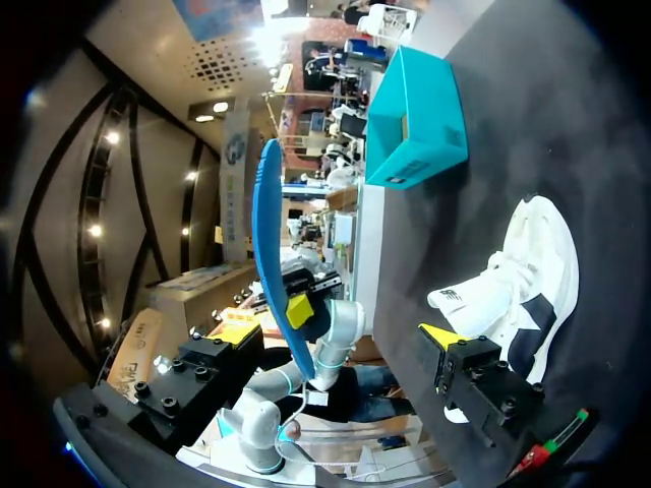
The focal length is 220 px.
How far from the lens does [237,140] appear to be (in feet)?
18.016

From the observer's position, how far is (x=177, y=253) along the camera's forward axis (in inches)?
211.70

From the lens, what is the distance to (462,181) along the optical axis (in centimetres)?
37.9

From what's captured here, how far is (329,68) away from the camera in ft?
13.818

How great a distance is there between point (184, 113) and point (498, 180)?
7.865 meters

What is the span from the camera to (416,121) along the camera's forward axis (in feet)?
1.074

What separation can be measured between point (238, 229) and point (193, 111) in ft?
14.561

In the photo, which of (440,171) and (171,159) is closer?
(440,171)

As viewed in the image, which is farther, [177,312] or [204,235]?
[204,235]

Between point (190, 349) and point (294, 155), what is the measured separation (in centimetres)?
688.9

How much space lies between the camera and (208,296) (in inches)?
199.78

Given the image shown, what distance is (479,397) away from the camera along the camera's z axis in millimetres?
44

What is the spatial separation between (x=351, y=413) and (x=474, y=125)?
1.468 metres

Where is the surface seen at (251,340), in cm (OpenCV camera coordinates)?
(-4.5, 4.6, 9.6)

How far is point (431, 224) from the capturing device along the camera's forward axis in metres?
0.515

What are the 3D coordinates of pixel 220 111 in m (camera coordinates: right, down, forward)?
(-3.604, -4.177, 4.686)

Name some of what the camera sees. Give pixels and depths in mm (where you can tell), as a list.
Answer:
- insole (270, 254)
- shoe (519, 285): 154 mm

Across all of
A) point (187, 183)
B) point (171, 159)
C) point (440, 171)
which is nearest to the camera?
point (440, 171)
